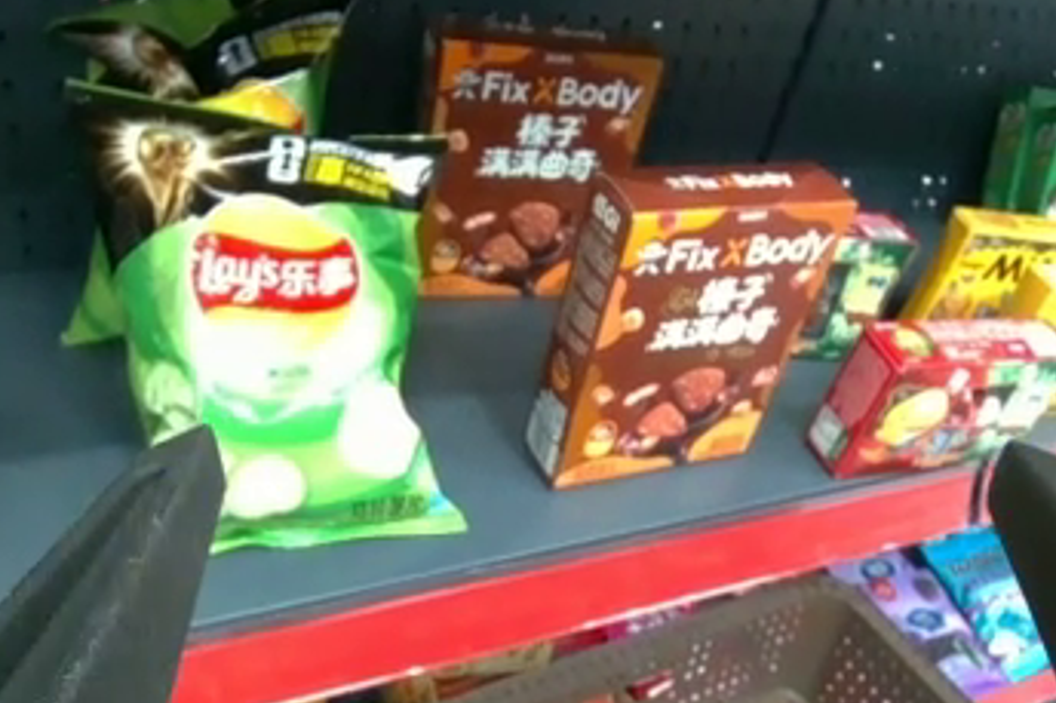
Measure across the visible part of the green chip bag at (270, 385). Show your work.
Real span: about 19.5 cm
Edges: (258, 127), (278, 544)
Apparent span = sqrt((278 - 258)^2 + (544 - 127)^2) = 417 px
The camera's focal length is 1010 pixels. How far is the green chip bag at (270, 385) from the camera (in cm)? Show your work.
Distance = focal length * real span / apparent span = 1010 * 19.5 / 417 = 47.2 cm
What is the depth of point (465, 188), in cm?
62.2
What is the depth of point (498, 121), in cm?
59.4
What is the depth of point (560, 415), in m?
0.532
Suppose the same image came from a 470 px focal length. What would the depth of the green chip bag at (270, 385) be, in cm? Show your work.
Distance = focal length * real span / apparent span = 470 * 19.5 / 417 = 22.0 cm
